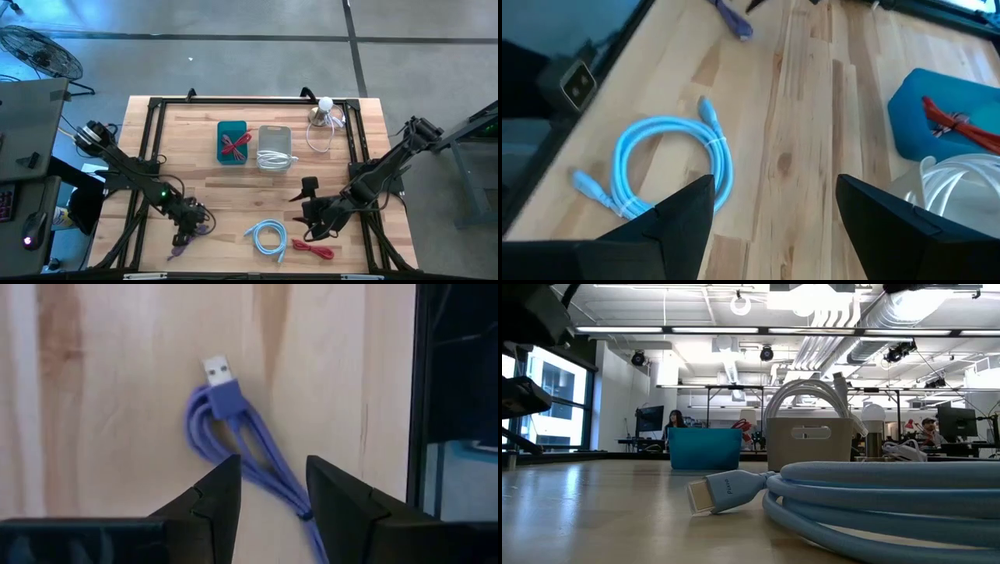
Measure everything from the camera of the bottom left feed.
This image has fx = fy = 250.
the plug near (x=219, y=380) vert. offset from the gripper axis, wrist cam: up: 35 millimeters
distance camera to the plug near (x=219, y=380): 116 millimeters
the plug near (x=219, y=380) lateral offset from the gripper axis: left: 24 millimeters
